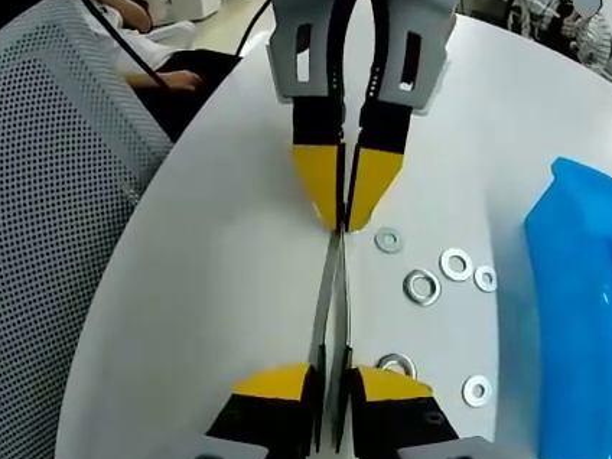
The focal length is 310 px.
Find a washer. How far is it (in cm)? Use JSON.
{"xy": [425, 299], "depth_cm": 14.2}
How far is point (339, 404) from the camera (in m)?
0.115
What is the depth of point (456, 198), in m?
0.182
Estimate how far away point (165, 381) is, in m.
0.110
